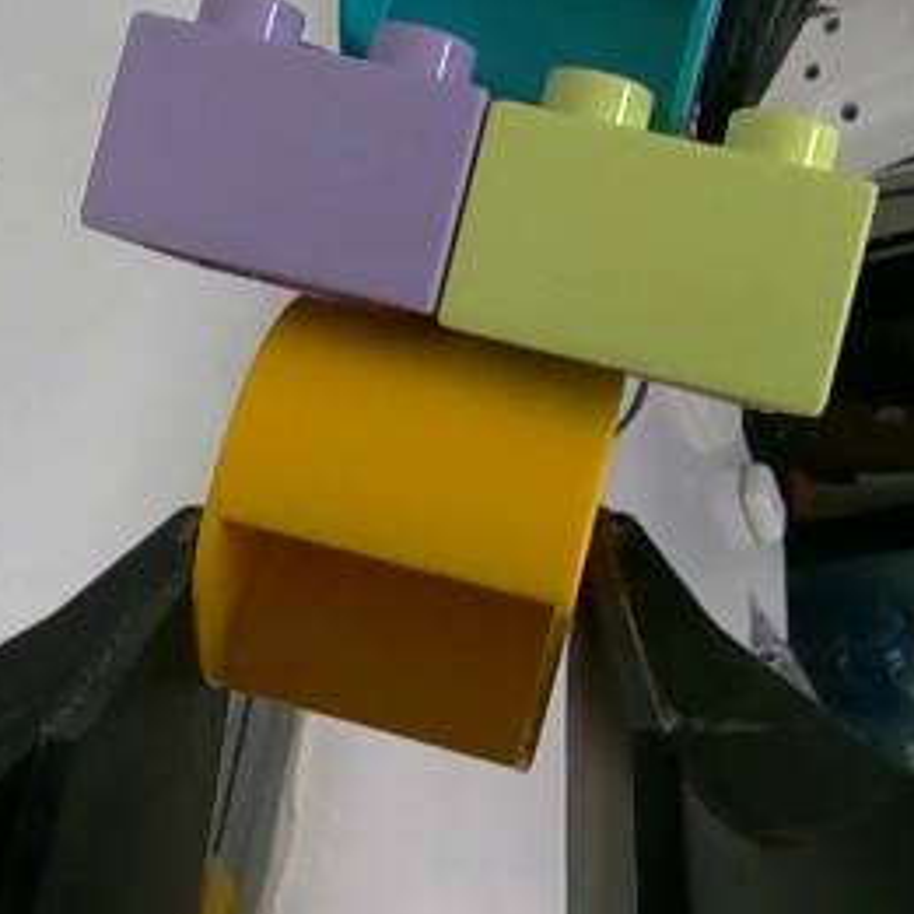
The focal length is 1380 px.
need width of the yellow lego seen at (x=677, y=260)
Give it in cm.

2 cm wide.

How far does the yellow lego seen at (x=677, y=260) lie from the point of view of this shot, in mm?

Maybe 110 mm.

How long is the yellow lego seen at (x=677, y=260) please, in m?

Best guess, 0.03 m.

